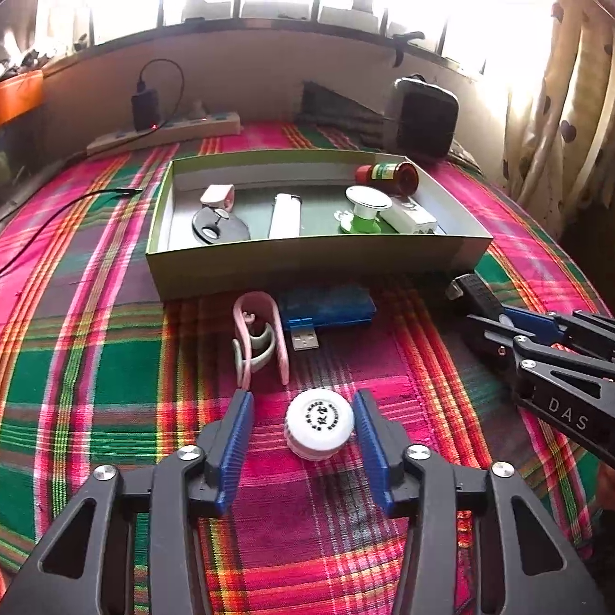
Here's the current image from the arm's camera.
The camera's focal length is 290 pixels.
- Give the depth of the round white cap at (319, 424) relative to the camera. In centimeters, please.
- 10.6cm.
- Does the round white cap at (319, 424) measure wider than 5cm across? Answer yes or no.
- no
